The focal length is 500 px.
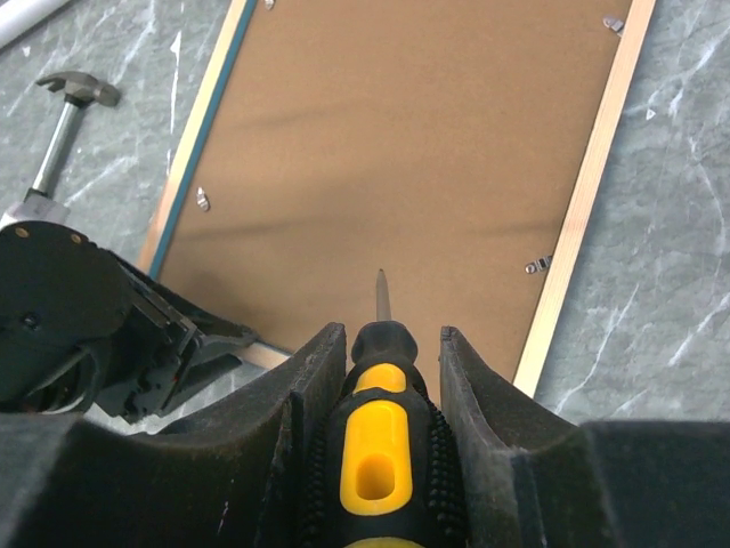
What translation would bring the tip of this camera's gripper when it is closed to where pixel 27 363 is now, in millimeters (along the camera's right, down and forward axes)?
(-148, 19, 68)

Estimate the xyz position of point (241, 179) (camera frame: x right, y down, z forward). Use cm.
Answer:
(-10.3, -7.9, 42.7)

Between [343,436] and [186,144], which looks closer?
[343,436]

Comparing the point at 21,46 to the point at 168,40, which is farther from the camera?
the point at 21,46

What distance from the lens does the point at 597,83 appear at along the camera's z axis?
0.342 m

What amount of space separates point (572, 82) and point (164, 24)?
377mm

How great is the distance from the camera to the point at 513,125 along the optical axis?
357mm

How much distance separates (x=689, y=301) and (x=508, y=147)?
6.50 inches

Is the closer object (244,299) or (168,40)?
(244,299)

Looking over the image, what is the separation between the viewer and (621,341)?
0.325m

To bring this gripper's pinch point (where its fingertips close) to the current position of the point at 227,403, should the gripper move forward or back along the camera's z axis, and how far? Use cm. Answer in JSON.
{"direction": "back", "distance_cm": 6.1}

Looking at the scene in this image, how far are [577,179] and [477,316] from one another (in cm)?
12.0

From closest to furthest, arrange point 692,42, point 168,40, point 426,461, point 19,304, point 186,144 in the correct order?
point 426,461 → point 19,304 → point 692,42 → point 186,144 → point 168,40

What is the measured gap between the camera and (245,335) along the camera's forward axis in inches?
15.27

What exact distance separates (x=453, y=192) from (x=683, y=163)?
0.534ft

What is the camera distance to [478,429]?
7.0 cm

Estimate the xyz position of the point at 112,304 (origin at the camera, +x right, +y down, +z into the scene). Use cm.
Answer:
(-10.9, 1.3, 22.4)

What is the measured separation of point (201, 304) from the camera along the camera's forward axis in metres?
0.427

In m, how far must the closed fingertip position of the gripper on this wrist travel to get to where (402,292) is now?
0.219

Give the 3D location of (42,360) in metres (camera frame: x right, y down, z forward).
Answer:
(-0.134, 0.036, 0.219)

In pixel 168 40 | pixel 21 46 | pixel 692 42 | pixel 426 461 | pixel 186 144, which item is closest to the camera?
pixel 426 461

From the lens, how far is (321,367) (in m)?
0.106

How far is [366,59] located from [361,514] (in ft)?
1.265

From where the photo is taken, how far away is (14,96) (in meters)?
0.529

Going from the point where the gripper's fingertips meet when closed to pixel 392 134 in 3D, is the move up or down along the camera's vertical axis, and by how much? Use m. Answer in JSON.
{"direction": "up", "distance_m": 0.127}

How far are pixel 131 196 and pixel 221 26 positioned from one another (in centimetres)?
17.5

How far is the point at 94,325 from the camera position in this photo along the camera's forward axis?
214mm
